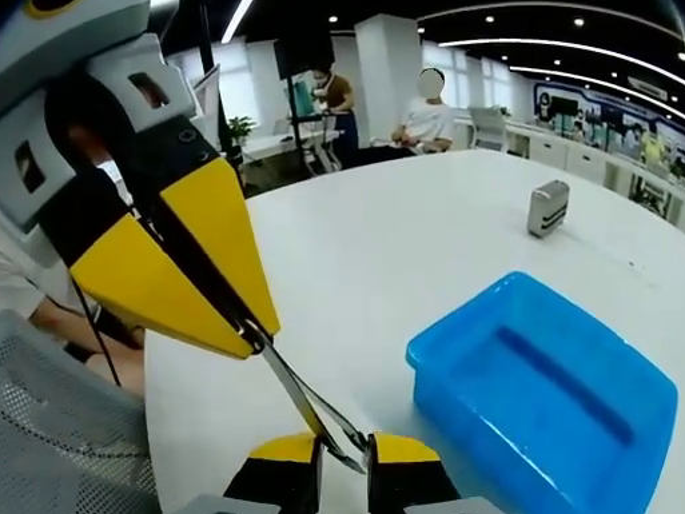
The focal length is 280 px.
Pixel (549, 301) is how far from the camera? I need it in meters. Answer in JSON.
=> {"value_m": 0.160}
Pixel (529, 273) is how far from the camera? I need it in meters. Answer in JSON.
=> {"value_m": 0.268}
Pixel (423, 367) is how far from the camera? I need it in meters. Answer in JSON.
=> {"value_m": 0.131}
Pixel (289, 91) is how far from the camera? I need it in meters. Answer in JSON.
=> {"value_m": 1.598}
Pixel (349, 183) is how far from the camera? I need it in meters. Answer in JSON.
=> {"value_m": 0.618}
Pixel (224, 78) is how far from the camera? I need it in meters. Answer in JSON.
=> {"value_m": 3.123}
